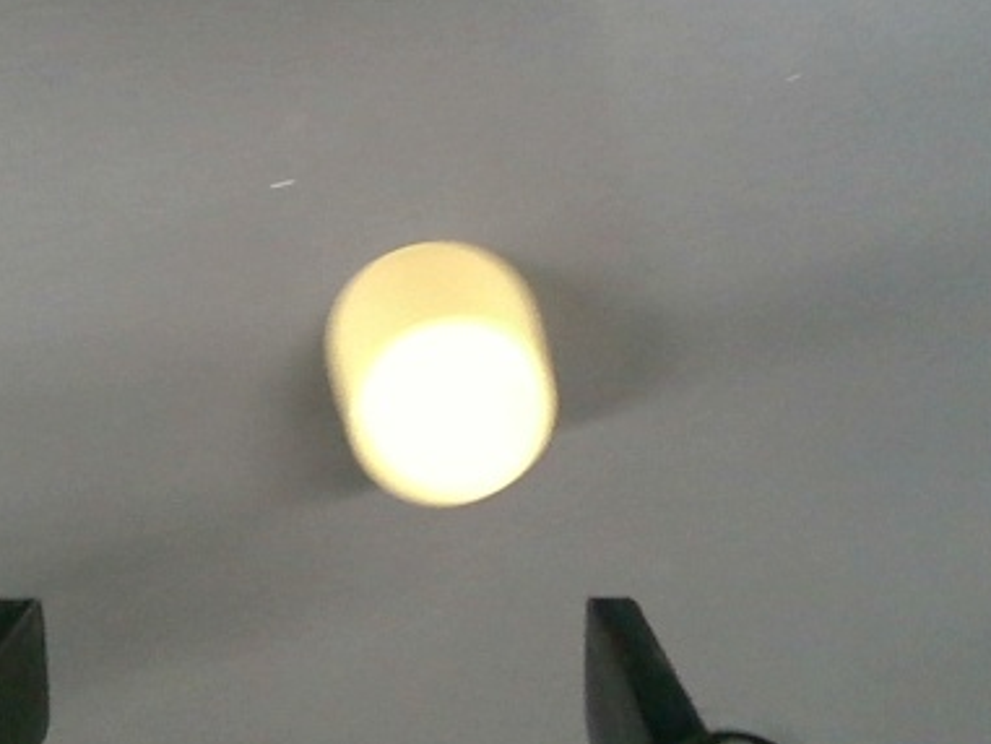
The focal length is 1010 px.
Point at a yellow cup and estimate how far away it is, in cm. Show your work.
Pixel: (443, 386)
Opposite edges: (336, 400), (545, 348)
Size in pixels = √((545 - 336)² + (400 - 348)²) = 215 px
True size ≈ 6.7 cm
Depth = focal length × true size / size in pixels = 1010 × 6.7 / 215 = 31.5 cm
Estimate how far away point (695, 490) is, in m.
0.39
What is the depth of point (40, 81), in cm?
35.2
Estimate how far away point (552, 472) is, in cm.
38.7
